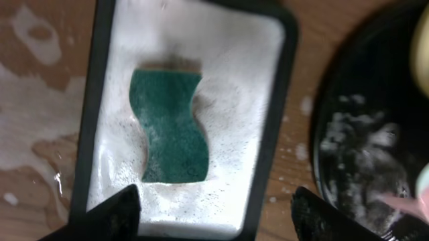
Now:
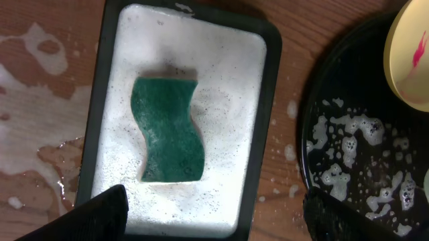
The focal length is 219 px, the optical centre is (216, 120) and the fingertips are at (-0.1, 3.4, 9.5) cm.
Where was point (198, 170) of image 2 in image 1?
[203, 170]
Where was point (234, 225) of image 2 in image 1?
[240, 227]
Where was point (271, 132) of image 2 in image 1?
[283, 130]
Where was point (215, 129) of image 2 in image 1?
[222, 123]
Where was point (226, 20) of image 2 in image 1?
[236, 3]
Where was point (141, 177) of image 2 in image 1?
[142, 177]
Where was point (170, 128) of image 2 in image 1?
[171, 125]
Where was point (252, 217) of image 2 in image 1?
[259, 218]
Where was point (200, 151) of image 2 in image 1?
[204, 150]
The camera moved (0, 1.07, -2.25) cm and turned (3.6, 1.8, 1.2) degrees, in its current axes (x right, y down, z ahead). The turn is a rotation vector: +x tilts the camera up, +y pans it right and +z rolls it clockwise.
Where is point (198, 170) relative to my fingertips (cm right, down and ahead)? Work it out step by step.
Match in image 1: (203, 170)
Lens distortion: small
Without the rotation = (203, 170) rotated by (-3.6, -1.8, -1.2) degrees = (197, 185)
Disparity in y = 185 - 170 = 15 px
Pixels from centre = 185 - 120 = 65 px
Depth = (focal length * move down - pixels from centre * move ahead) / disparity = (219 * 1.07 - 65 * (-2.25)) / 15 = (234.33 - (-146.25)) / 15 = 380.58 / 15 = 25.4 cm
Right of the camera = (x - centre x) * depth / focal length = (198 - 216) * 25.4 / 219 = -2.1 cm
Down from the camera = (y - centre y) * depth / focal length = (170 - 120) * 25.4 / 219 = 5.8 cm
From the fingertips = (right, down, depth) - fingertips = (-2.1, 5.8, 25.4) - (-0.1, 3.4, 9.5) = (-2.0, 2.4, 15.9) cm
Would the fingertips close on that exact spot? no
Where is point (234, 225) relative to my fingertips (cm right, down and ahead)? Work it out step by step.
Match in image 1: (240, 227)
Lens distortion: small
Without the rotation = (240, 227) rotated by (-3.6, -1.8, -1.2) degrees = (236, 244)
Disparity in y = 244 - 225 = 19 px
Pixels from centre = 244 - 120 = 124 px
Depth = (focal length * move down - pixels from centre * move ahead) / disparity = (219 * 1.07 - 124 * (-2.25)) / 19 = (234.33 - (-279)) / 19 = 513.33 / 19 = 27.0 cm
Right of the camera: about 2.3 cm
Down from the camera: about 13.1 cm
From the fingertips = (right, down, depth) - fingertips = (2.3, 13.1, 27.0) - (-0.1, 3.4, 9.5) = (2.4, 9.7, 17.5) cm
Would the fingertips close on that exact spot? no
